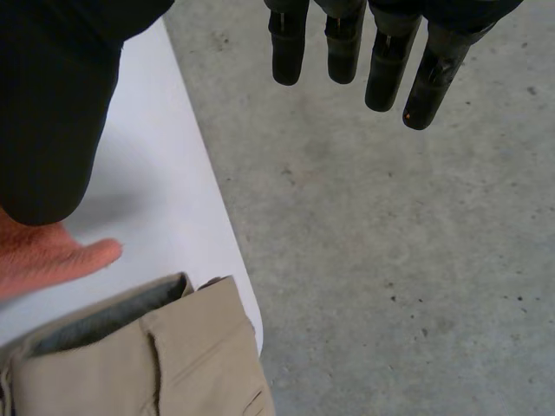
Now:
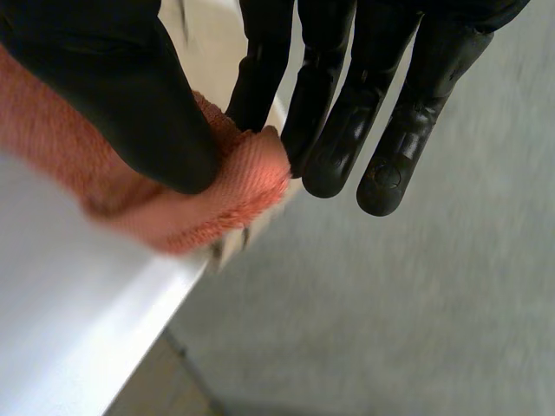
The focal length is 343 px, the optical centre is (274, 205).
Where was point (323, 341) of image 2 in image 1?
out of view
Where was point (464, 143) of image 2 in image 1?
[461, 360]
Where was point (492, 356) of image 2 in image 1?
out of view
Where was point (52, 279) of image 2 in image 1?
out of view
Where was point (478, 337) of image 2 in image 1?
out of view
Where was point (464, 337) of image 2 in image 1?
out of view
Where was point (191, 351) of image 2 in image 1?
out of view
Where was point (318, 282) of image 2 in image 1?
out of view
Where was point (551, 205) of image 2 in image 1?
out of view
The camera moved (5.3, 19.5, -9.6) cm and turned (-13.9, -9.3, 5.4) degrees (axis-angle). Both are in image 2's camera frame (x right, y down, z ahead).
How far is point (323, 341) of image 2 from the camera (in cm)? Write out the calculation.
Same point in image 1: out of view, so can't triangulate
Depth ≈ 93.3 cm
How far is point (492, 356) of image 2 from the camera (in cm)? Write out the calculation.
Same point in image 1: out of view, so can't triangulate
Depth ≈ 80.7 cm
